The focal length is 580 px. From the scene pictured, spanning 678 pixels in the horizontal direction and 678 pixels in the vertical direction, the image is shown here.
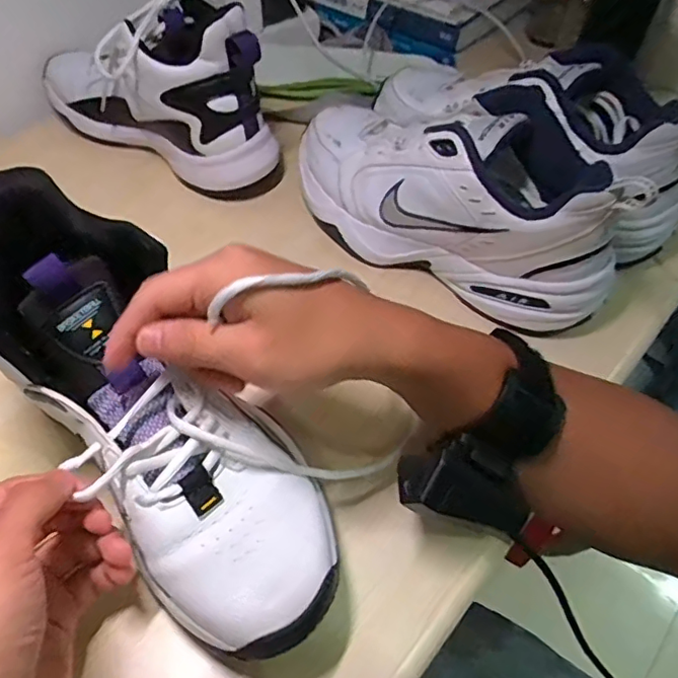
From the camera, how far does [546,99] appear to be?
419 millimetres

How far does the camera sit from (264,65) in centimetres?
69.9

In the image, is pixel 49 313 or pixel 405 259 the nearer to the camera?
pixel 49 313

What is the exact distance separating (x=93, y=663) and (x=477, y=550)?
21.3 cm

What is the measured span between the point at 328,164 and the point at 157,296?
0.258 meters

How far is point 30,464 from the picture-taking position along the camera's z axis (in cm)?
34.5

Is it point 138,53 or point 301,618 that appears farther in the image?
point 138,53

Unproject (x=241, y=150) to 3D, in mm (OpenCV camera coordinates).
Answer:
(-84, -160, 492)

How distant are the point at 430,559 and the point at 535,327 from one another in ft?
0.607

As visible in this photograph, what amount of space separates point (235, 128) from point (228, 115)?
13 millimetres

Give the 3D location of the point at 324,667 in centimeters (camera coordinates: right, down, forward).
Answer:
(-0.8, 16.8, 28.8)

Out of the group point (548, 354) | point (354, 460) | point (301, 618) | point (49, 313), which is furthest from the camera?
point (548, 354)

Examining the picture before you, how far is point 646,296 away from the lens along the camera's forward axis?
0.464 metres

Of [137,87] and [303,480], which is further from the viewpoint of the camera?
[137,87]

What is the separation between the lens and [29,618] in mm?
201

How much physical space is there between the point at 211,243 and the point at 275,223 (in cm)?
6.2

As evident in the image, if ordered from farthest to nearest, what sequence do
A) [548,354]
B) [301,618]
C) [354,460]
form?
1. [548,354]
2. [354,460]
3. [301,618]

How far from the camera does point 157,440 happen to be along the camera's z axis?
278 mm

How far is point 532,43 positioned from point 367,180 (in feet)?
1.333

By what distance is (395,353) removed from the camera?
0.889 ft

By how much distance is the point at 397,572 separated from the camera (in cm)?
31.4

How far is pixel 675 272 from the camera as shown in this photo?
47.0 centimetres

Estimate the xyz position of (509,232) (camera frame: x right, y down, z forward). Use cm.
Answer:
(10.7, -6.7, 38.0)
